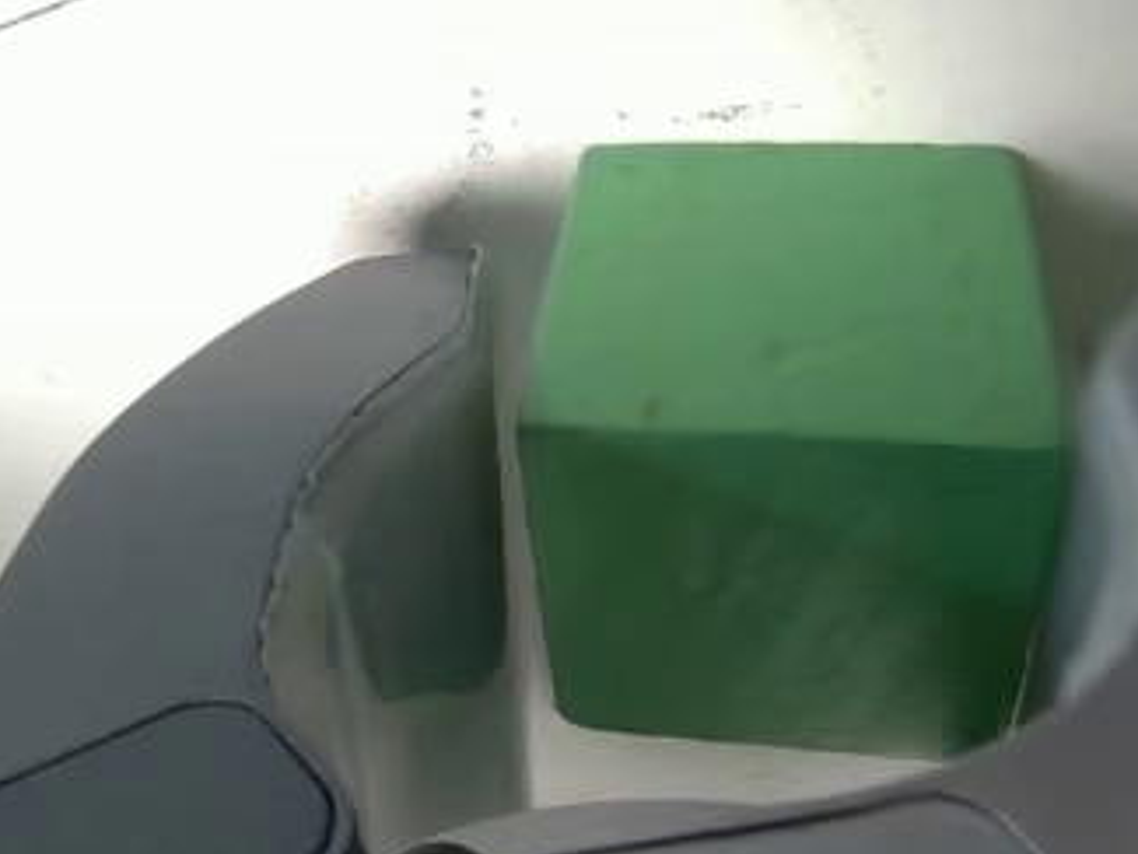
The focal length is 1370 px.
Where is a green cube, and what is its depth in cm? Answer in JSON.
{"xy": [793, 449], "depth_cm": 9.7}
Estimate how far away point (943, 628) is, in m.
0.104
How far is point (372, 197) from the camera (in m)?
0.141
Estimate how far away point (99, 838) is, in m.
0.069
